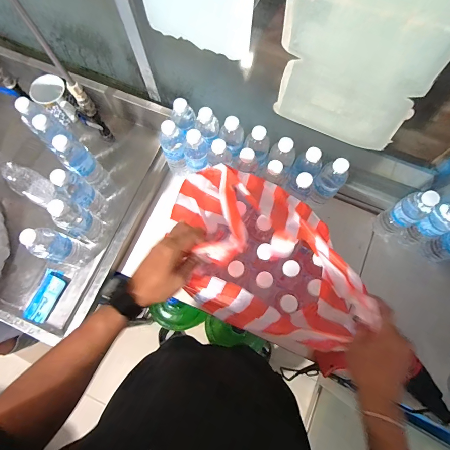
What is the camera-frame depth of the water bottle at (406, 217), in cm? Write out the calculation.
Opposite edges: (375, 232), (437, 193)
Actual size across the view ≈ 17.3 cm
Size in pixels = √((437 − 375)² + (232 − 193)²) = 73 px
Focal length ≈ 300 px
Distance = focal length × actual size / size in pixels = 300 × 17.3 / 73 = 71.1 cm
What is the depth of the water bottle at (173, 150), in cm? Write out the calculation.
Opposite edges: (171, 120), (174, 173)
Actual size across the view ≈ 13.3 cm
Size in pixels = √((174 − 171)² + (173 − 120)²) = 53 px
Distance = focal length × actual size / size in pixels = 300 × 13.3 / 53 = 75.3 cm
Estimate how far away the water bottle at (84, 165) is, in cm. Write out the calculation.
Opposite edges: (56, 135), (103, 188)
Actual size across the view ≈ 16.7 cm
Size in pixels = √((103 − 56)² + (188 − 135)²) = 71 px
Distance = focal length × actual size / size in pixels = 300 × 16.7 / 71 = 70.6 cm
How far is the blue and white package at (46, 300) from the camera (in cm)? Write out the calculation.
Opposite edges: (60, 271), (31, 322)
Actual size across the view ≈ 13.8 cm
Size in pixels = √((60 − 31)² + (322 − 271)²) = 59 px
Distance = focal length × actual size / size in pixels = 300 × 13.8 / 59 = 70.2 cm
